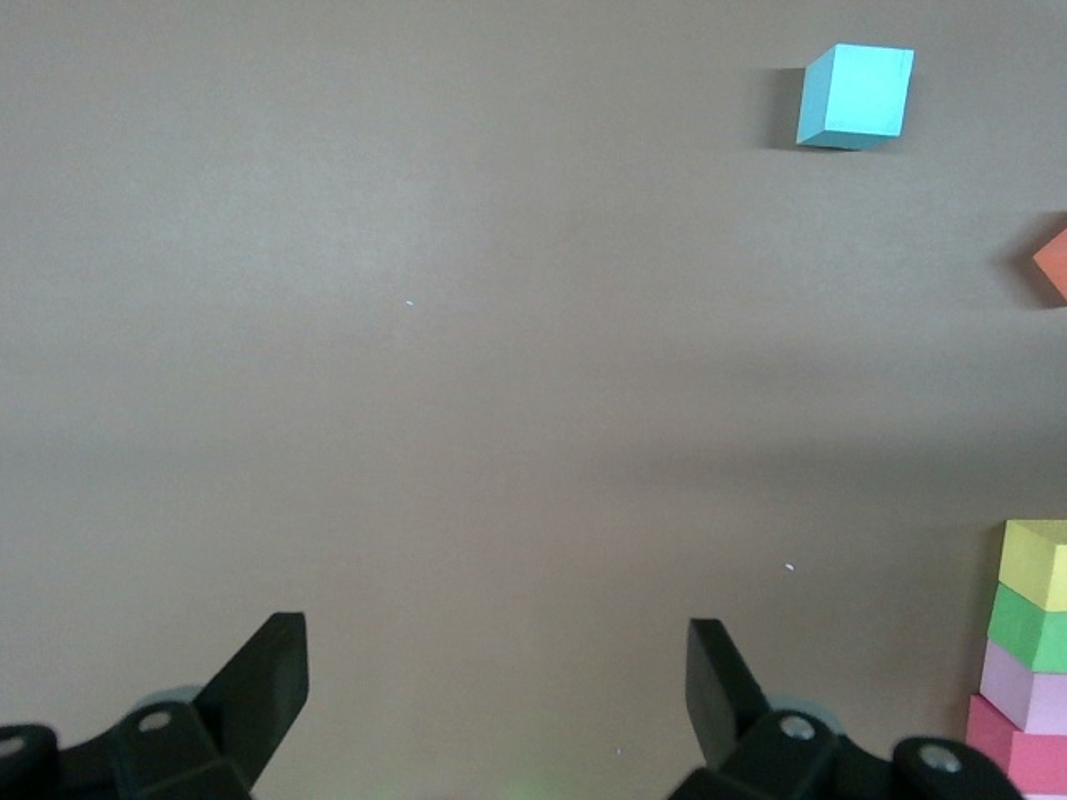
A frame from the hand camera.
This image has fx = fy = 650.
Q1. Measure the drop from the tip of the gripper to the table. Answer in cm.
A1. 43.5

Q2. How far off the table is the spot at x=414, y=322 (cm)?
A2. 0.0

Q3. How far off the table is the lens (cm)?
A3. 58.4

